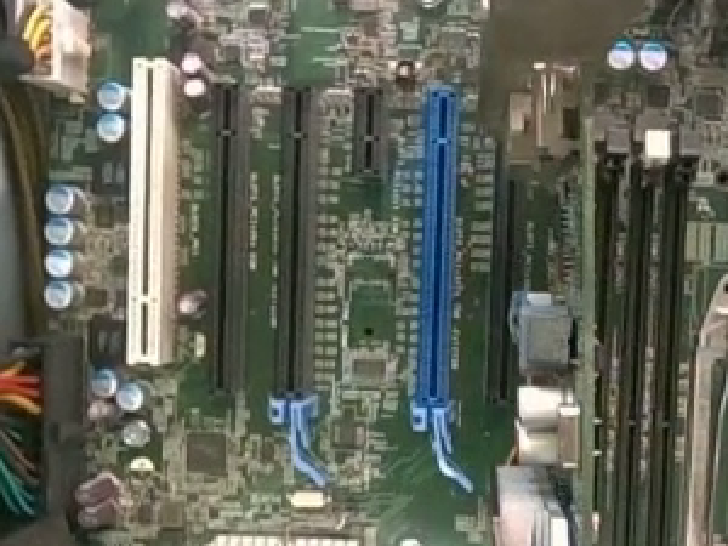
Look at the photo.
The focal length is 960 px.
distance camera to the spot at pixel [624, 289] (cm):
27.4
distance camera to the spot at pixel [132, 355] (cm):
27.8
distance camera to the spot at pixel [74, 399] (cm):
28.2
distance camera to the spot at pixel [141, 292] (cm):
27.9
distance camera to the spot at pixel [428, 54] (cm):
28.2
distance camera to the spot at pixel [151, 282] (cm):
28.2
